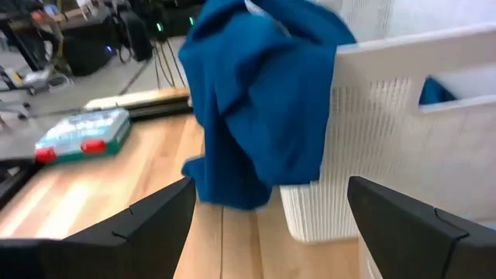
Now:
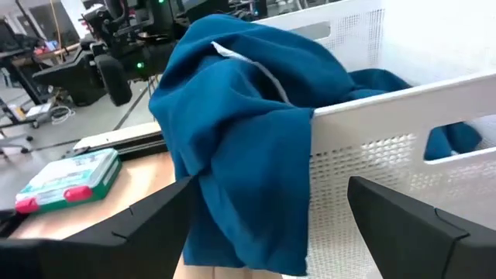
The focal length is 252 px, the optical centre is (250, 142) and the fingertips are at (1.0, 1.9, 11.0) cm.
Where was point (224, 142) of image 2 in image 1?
[262, 71]
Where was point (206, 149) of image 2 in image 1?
[246, 78]
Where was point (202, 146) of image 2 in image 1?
[244, 73]
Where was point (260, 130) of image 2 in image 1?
[294, 62]
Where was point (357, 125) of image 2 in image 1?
[368, 67]
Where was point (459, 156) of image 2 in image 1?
[446, 107]
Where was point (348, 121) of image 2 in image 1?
[360, 62]
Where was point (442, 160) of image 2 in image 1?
[432, 109]
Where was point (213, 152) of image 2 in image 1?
[251, 82]
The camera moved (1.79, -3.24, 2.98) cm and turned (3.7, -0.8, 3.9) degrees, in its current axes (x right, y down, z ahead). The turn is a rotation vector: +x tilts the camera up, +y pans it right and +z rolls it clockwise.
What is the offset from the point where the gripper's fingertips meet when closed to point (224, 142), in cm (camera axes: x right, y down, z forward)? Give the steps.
Match in image 1: (262, 71)
Lens distortion: small
Without the rotation = (262, 71) rotated by (-3.7, 0.8, -3.9) degrees = (261, 87)
Shift in y = 87 - 142 = -55 px
Pixels from centre = 87 - 142 = -55 px
Depth = (focal length × move down - pixels from centre × move ahead) / shift = (252 × (-3.24) - (-55) × 2.98) / (-55) = (-816.48 - (-163.9)) / (-55) = -652.58 / (-55) = 11.9 cm
Right of the camera = (x - centre x) × depth / focal length = (224 - 250) × 11.9 / 252 = -1.2 cm
Down from the camera = (y - centre y) × depth / focal length = (142 - 142) × 11.9 / 252 = 0.0 cm
Offset = (right, down, depth) - fingertips = (-1.2, 0.0, 11.9) - (1.0, 1.9, 11.0) = (-2.2, -1.9, 0.9) cm
Would closing now pinch that exact spot? no
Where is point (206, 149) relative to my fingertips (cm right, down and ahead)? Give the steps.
Match in image 1: (246, 78)
Lens distortion: small
Without the rotation = (246, 78) rotated by (-3.7, 0.8, -3.9) degrees = (246, 95)
Shift in y = 95 - 149 = -54 px
Pixels from centre = 95 - 142 = -47 px
Depth = (focal length × move down - pixels from centre × move ahead) / shift = (252 × (-3.24) - (-47) × 2.98) / (-54) = (-816.48 - (-140.06)) / (-54) = -676.42 / (-54) = 12.5 cm
Right of the camera = (x - centre x) × depth / focal length = (206 - 250) × 12.5 / 252 = -2.2 cm
Down from the camera = (y - centre y) × depth / focal length = (149 - 142) × 12.5 / 252 = 0.3 cm
Offset = (right, down, depth) - fingertips = (-2.2, 0.3, 12.5) - (1.0, 1.9, 11.0) = (-3.2, -1.6, 1.5) cm
Would closing now pinch that exact spot? no
